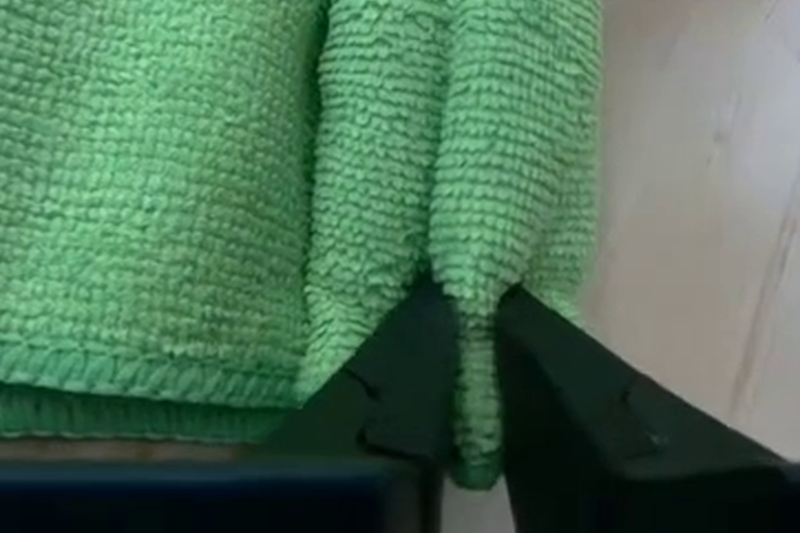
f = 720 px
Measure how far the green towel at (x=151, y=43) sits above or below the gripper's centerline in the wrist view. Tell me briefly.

41 millimeters up in the wrist view.

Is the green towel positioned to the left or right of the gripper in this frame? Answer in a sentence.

I'd say left.

